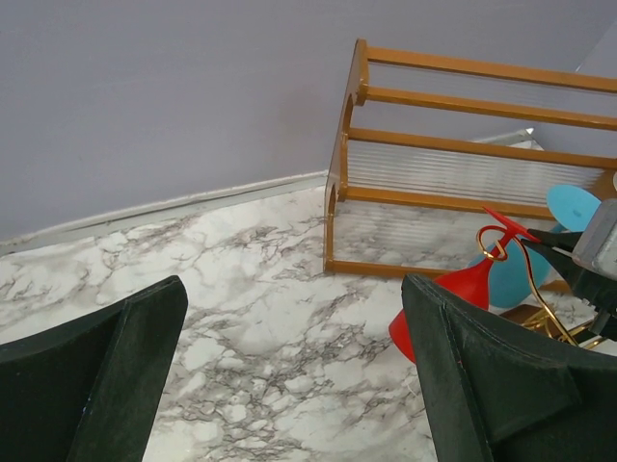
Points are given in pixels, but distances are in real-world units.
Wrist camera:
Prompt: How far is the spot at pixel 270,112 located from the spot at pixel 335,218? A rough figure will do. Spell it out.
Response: twenty-two centimetres

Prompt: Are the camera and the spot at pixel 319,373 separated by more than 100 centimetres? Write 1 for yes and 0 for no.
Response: 0

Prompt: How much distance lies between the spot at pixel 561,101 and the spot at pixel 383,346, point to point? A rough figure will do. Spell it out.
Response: forty-two centimetres

